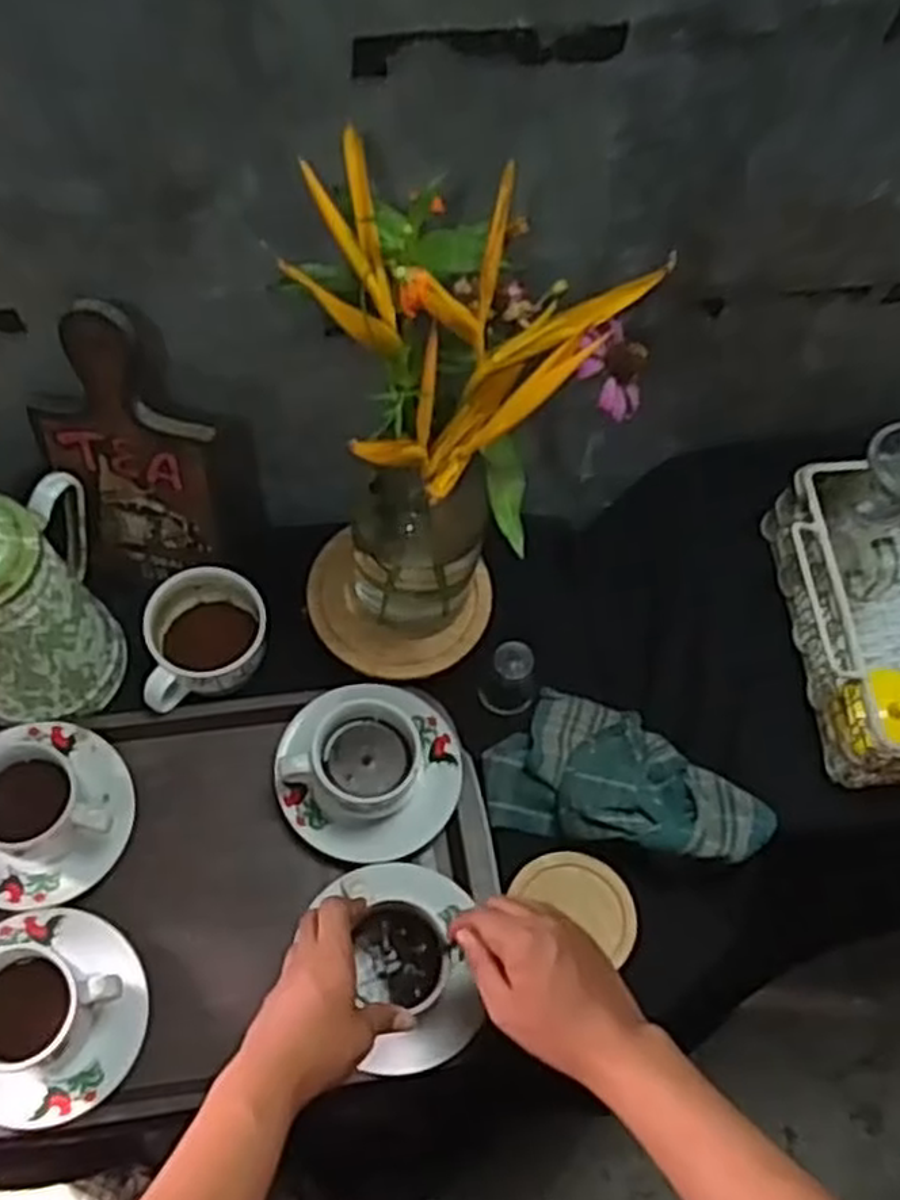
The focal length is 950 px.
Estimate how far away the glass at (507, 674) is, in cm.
77.2
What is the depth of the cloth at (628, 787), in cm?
74.9
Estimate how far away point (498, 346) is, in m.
0.564
